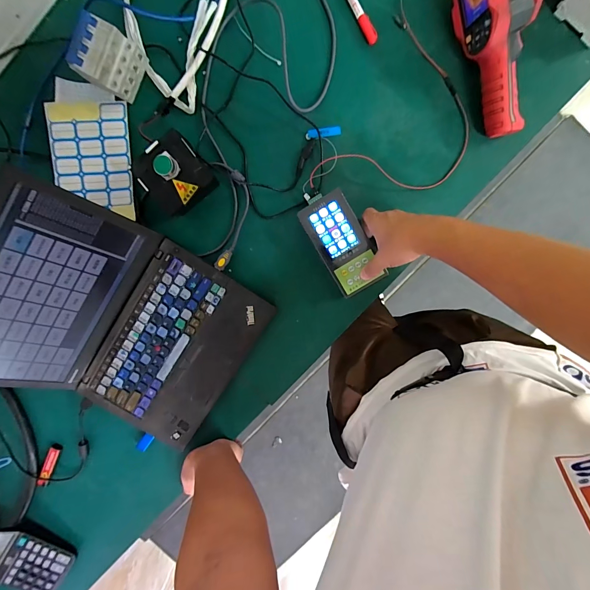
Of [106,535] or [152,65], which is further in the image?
[106,535]

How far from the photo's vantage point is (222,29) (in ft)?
1.557

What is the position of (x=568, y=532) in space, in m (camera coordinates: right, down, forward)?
(0.145, 0.126, 0.168)

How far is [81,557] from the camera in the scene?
591mm

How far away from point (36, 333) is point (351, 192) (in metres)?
0.512

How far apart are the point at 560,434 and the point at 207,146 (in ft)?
1.766

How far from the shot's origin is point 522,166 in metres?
1.236

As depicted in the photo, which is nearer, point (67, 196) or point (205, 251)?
point (67, 196)

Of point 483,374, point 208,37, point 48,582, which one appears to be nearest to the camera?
point 483,374

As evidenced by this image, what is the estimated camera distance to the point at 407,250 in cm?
39.5

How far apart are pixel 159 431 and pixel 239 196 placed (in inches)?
16.58

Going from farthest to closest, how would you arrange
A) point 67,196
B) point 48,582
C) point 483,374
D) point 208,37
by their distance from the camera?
point 48,582
point 208,37
point 67,196
point 483,374

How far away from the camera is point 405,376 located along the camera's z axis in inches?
18.27

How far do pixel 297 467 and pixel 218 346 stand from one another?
1.134 metres

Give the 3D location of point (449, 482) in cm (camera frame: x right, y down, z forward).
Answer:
(11.5, 14.0, 23.7)

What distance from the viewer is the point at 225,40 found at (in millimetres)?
481

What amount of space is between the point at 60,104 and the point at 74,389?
455mm

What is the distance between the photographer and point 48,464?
22.58 inches

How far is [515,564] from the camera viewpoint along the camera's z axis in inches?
6.73

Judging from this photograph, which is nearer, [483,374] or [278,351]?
[483,374]

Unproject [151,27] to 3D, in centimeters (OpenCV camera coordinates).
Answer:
(-21.6, -40.2, 48.0)

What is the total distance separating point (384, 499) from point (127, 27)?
67.5 centimetres

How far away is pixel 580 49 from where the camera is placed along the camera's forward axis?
18.19 inches
